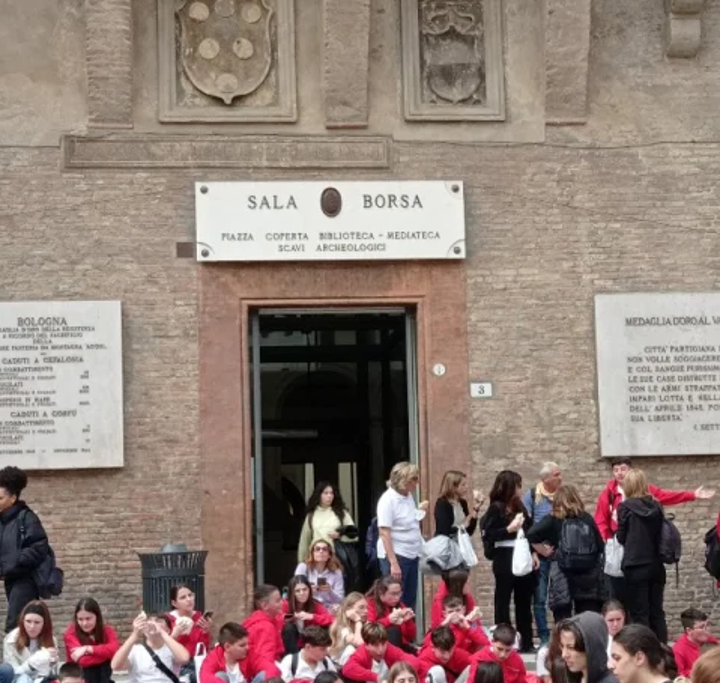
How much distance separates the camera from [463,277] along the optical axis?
16367 mm

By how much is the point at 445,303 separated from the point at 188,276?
2524 mm

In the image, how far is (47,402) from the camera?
15764mm

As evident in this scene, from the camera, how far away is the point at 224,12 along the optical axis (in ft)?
54.7

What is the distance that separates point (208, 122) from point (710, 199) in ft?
16.7

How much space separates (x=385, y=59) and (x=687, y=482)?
518 cm

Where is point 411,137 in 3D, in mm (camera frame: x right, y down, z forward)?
(510, -2030, 16542)

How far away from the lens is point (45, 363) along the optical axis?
51.9 ft

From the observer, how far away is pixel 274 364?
19.5m

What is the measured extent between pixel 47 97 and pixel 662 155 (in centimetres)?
614

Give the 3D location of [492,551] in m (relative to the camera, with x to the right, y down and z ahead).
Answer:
(1.13, 1.79, 14.06)

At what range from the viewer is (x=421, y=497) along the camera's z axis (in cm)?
1614

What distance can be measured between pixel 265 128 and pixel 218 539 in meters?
4.07

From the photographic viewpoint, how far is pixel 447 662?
11774 millimetres

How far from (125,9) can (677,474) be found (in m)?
7.03

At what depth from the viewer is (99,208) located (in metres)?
16.1

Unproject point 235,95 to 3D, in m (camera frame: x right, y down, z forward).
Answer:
(-1.23, -2.43, 16.47)

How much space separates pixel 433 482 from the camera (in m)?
16.1
